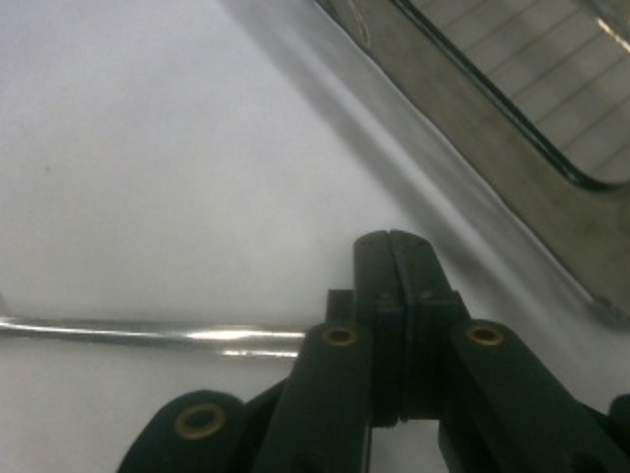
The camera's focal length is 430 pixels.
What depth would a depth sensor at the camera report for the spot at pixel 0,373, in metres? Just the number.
0.115
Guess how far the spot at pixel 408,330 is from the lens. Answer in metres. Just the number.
0.072
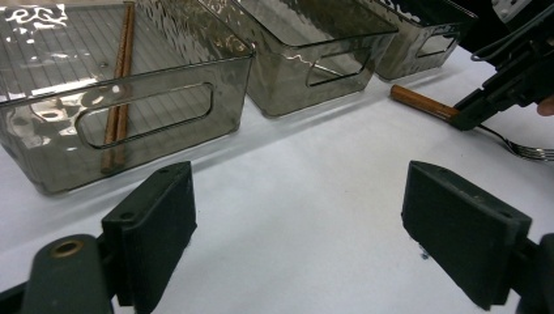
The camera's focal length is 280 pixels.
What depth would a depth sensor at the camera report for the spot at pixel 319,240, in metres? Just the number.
0.202
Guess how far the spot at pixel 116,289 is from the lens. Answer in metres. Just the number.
0.066
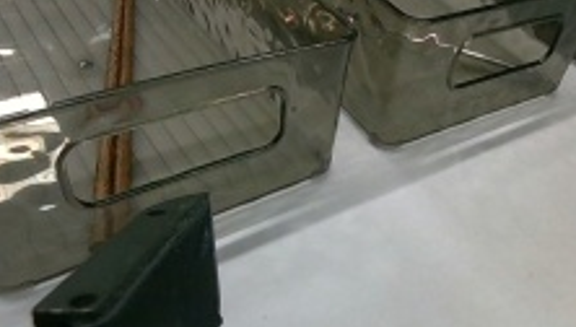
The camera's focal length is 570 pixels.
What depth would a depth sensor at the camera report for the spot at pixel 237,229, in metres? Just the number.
0.249
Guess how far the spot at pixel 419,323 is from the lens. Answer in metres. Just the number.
0.217
